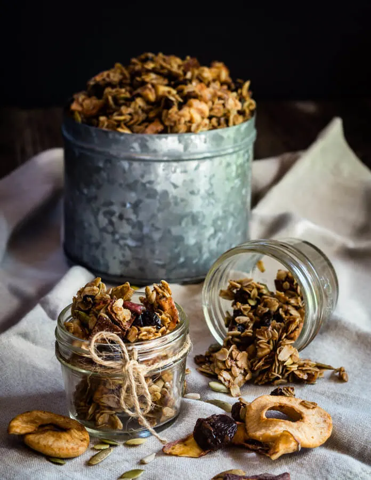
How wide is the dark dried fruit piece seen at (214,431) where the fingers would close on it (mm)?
Maybe 23 millimetres.
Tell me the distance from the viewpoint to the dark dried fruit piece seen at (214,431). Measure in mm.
The depth is 555 millimetres.
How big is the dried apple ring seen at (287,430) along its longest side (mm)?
My estimate is 46 millimetres.
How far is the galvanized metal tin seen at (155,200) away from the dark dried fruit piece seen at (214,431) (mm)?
Best guess: 212 millimetres.
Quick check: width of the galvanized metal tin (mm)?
It's about 129 millimetres across.
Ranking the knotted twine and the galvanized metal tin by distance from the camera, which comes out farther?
The galvanized metal tin lies farther out.
